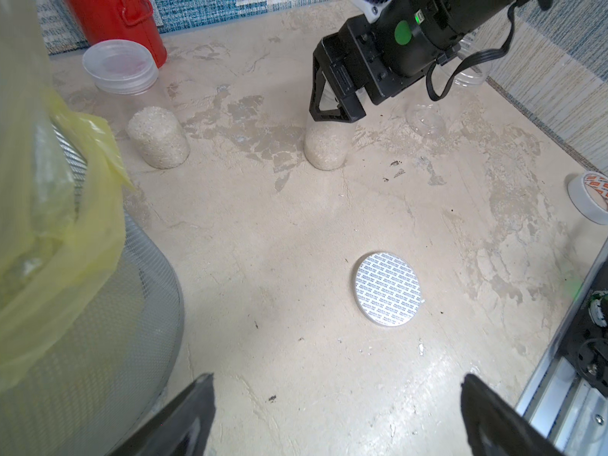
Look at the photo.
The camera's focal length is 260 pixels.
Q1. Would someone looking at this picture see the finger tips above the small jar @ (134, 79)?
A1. No.

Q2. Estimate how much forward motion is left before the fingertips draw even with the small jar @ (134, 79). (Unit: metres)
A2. 0.233 m from the fingertips.

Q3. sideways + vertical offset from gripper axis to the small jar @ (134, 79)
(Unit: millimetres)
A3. To center the small jar @ (134, 79) on the tool axis, the gripper moves 212 mm left and 91 mm up.

